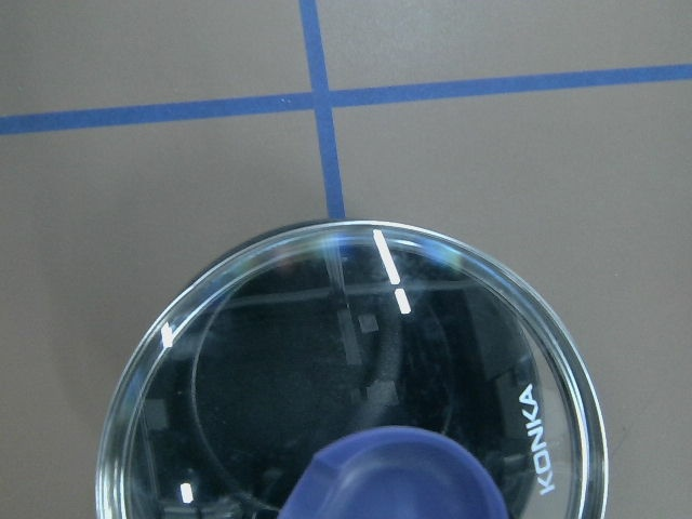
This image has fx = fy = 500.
**Find the distance between the spot at x=389, y=443 and the camera. I need it in inches. A rough figure will do.**
6 in

**Find the distance between the spot at x=626, y=307 and the camera. I need it in inches. A rough figure will do.**
13 in

**Find the distance between the spot at x=146, y=377 and the camera. I need it in inches. A rough figure will do.**
8 in

**Find the distance between the spot at x=54, y=121 and the camera. I need it in inches. A rough figure will do.**
11 in

**Find the distance between the spot at x=509, y=305 and the camera. I need it in inches. A rough figure will do.**
9 in

